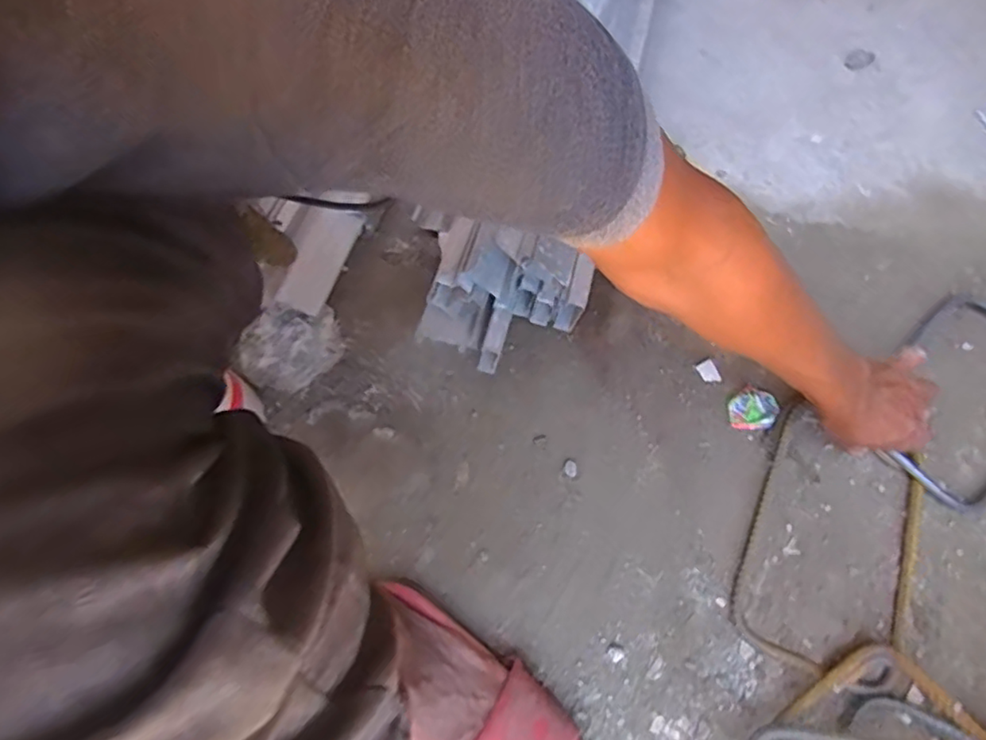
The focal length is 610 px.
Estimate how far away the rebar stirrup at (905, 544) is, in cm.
57.3
